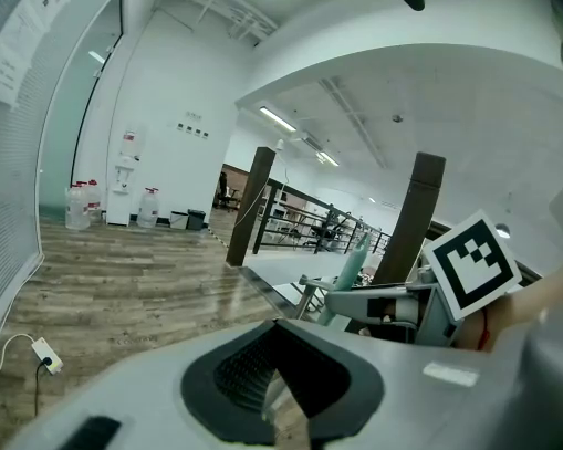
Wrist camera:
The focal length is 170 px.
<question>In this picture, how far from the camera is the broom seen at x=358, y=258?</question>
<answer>0.7 feet</answer>
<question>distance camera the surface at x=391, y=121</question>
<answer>10.5 feet</answer>
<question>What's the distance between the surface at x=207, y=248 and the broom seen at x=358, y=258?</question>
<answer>6.8 feet</answer>
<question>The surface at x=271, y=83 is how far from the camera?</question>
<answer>5.5 feet</answer>
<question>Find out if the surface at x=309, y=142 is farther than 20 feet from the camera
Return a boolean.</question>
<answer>false</answer>
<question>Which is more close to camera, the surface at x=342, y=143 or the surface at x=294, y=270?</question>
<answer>the surface at x=294, y=270</answer>
